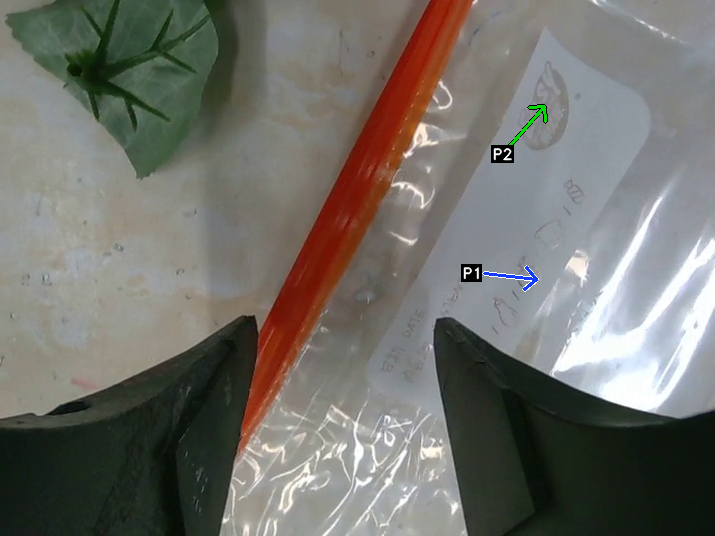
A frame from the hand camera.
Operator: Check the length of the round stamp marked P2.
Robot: Approximately 1.0 inches.
